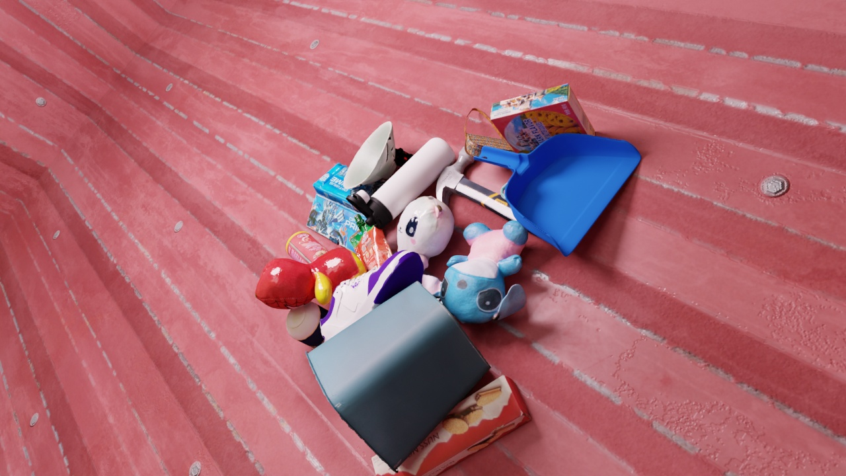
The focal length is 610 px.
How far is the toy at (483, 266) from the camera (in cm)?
105.7
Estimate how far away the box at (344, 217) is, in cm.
134.5
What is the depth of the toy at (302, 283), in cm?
119.2
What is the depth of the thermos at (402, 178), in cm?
122.0
